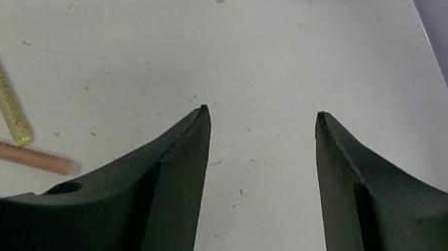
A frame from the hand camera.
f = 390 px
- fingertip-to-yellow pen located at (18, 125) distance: 0.227 m.
